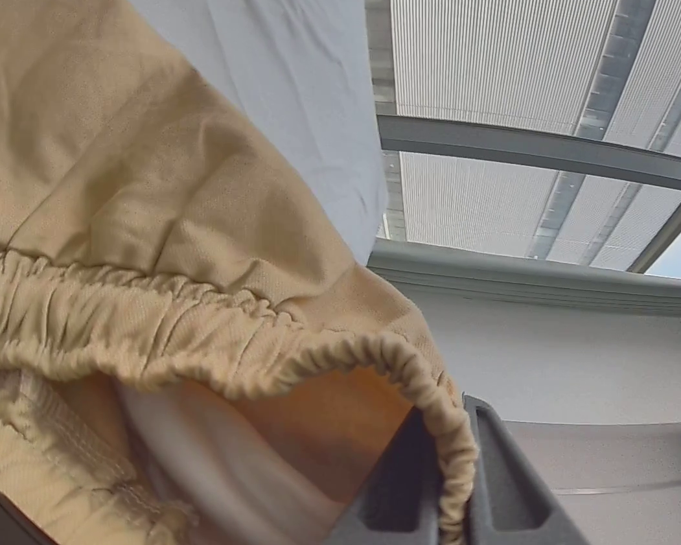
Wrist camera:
Which one is more in the foreground, pixel (643,153) or pixel (488,19)?
=> Checking pixel (643,153) against pixel (488,19), the one with less depth is pixel (488,19).
Which one is more in the foreground, pixel (291,135) or pixel (470,219)?
=> Checking pixel (291,135) against pixel (470,219), the one with less depth is pixel (291,135).
Which one is more in the foreground, pixel (543,135) or pixel (654,468)?
=> Checking pixel (543,135) against pixel (654,468), the one with less depth is pixel (543,135).
